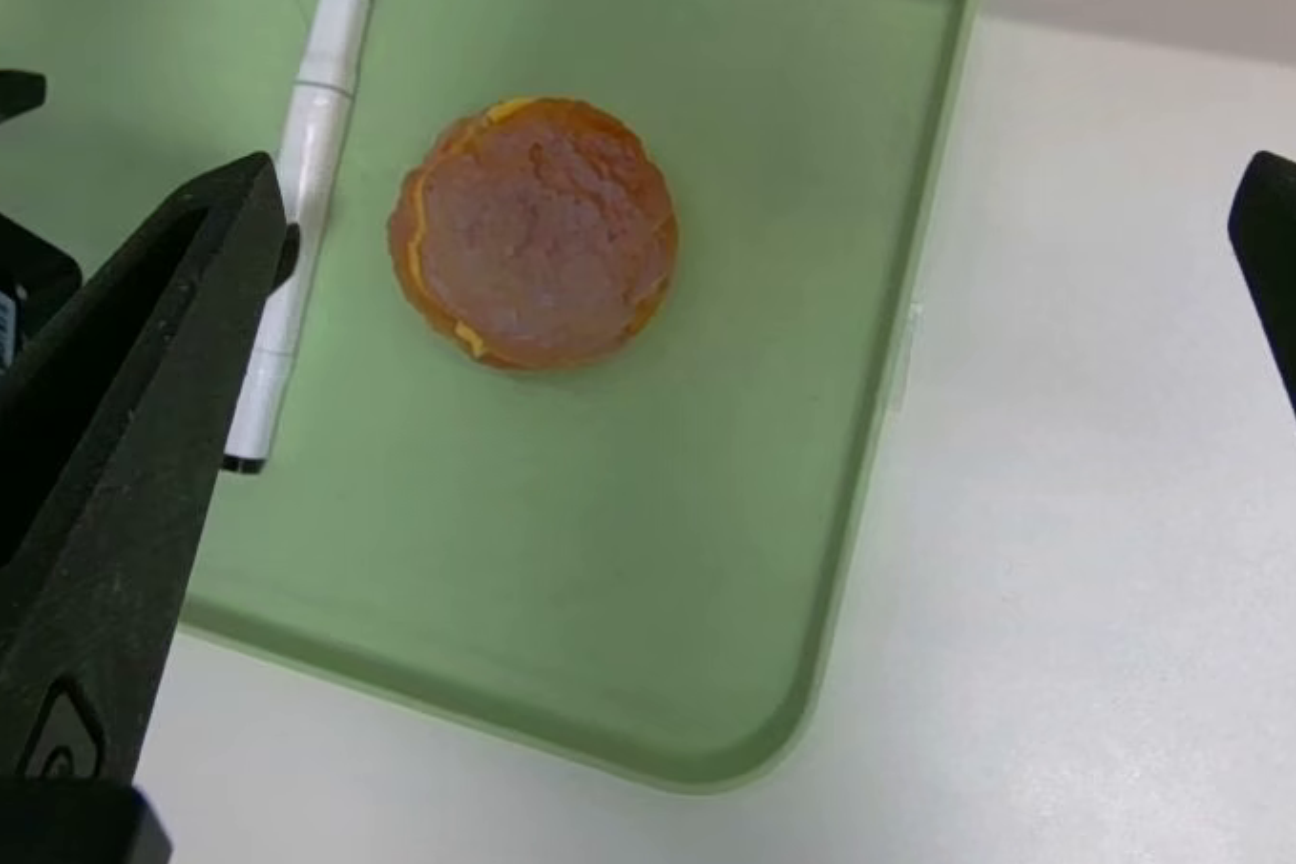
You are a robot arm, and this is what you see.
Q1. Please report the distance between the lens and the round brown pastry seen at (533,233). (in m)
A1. Approximately 0.309 m

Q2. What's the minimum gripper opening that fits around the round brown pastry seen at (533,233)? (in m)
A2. Approximately 0.073 m

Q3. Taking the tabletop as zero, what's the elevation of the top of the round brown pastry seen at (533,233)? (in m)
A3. Approximately 0.059 m

